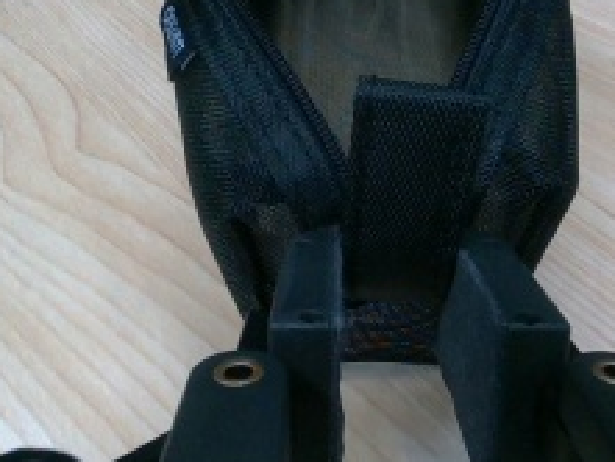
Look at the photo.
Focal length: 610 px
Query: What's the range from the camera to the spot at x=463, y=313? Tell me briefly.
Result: 3.5 in, roughly.
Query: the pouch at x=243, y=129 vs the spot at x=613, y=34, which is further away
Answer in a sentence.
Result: It would be the spot at x=613, y=34.
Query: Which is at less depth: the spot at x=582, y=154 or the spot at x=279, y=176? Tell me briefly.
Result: The spot at x=279, y=176, it seems.
